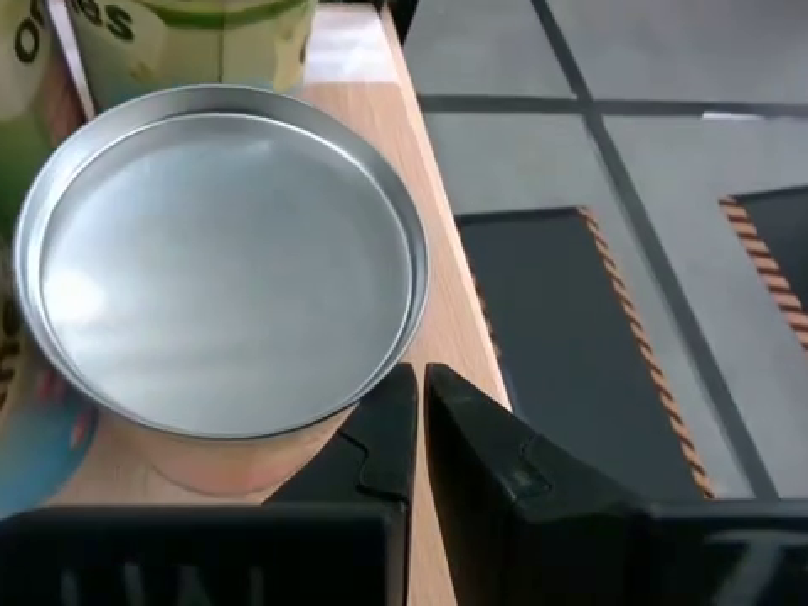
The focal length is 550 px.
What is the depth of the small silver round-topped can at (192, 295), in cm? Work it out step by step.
Actual size ≈ 7.3 cm
Edges: (91, 397), (352, 135)
Apparent size = √((352 - 91)² + (397 - 135)²) = 370 px
Depth = focal length × actual size / apparent size = 550 × 7.3 / 370 = 10.9 cm
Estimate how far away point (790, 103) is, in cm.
207.7
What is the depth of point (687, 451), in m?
1.33
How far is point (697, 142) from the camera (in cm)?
185.2
